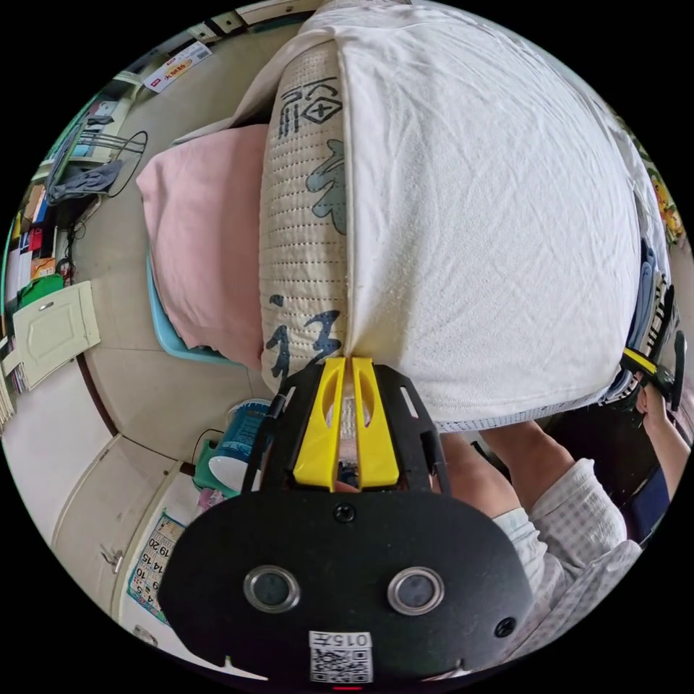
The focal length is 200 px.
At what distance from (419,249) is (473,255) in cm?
3.8

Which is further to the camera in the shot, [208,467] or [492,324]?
[208,467]

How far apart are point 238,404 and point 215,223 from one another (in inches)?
28.13

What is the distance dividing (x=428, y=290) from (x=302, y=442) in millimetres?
108

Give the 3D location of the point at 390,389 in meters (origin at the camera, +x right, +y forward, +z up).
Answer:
(0.020, 0.097, -0.017)

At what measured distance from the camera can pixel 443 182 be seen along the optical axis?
0.303 ft

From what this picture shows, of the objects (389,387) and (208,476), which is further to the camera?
(208,476)

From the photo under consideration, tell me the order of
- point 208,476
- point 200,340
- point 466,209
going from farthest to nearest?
1. point 208,476
2. point 200,340
3. point 466,209

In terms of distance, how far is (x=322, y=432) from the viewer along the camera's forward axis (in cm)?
7.6

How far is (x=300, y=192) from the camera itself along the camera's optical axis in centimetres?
10.9

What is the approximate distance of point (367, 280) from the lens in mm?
117

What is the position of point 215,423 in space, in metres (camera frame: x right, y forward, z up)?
(-0.621, 0.796, -0.326)

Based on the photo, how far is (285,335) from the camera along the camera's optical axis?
15.5cm

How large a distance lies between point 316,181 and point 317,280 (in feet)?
0.227

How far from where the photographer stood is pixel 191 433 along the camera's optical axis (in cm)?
84.7

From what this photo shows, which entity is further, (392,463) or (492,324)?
(492,324)

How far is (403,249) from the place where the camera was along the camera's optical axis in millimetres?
111

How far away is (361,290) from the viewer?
0.390 ft

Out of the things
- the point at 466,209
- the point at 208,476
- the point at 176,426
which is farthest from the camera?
the point at 176,426

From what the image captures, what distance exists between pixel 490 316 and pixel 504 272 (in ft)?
0.110

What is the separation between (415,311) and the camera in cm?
12.2

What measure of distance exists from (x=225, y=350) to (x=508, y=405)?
1.280ft

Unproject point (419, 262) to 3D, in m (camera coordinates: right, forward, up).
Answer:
(0.043, 0.112, 0.055)
